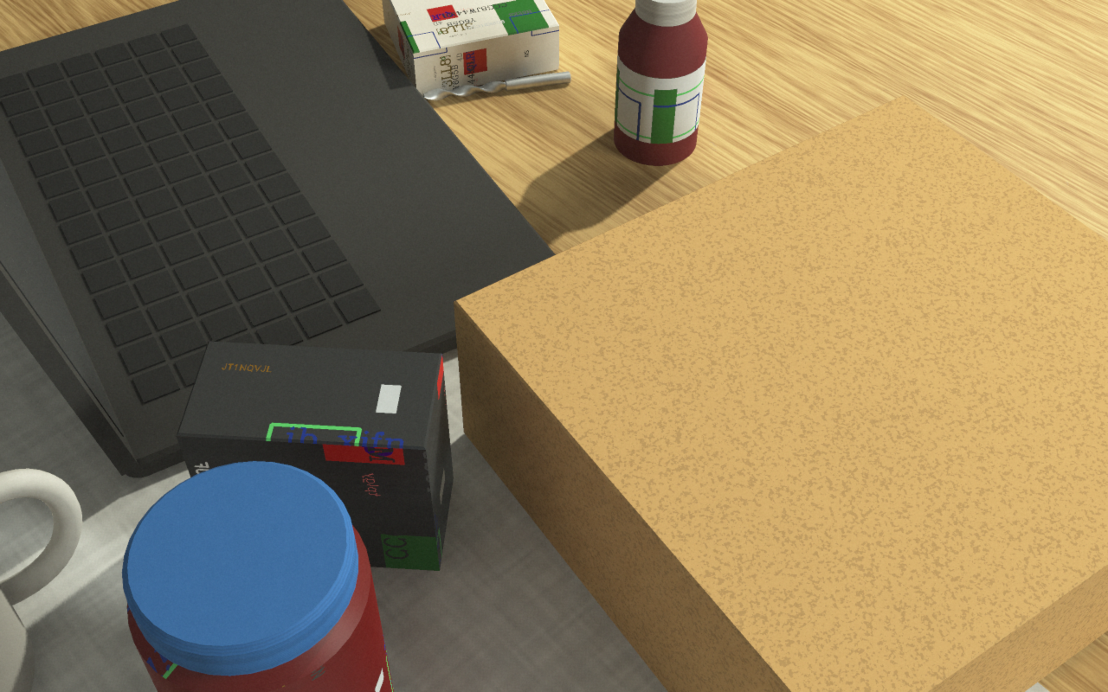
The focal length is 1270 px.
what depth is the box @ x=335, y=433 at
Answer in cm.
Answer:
around 44.8 centimeters
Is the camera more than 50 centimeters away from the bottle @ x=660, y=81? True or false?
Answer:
true
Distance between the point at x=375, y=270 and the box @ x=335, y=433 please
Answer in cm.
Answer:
around 16.6 centimeters
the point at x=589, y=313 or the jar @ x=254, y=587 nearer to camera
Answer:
the jar @ x=254, y=587
